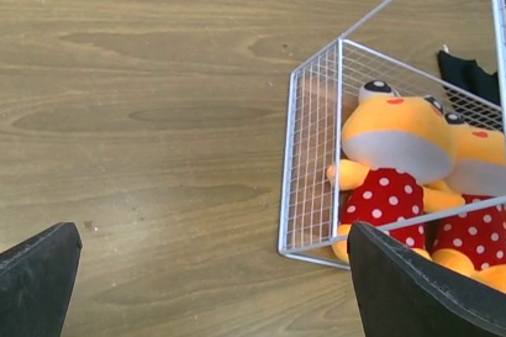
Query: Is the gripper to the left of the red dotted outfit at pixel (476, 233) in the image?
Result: yes
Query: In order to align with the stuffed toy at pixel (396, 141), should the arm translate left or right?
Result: right
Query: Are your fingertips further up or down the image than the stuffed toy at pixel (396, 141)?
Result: down
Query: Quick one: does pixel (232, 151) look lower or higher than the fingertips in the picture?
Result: higher
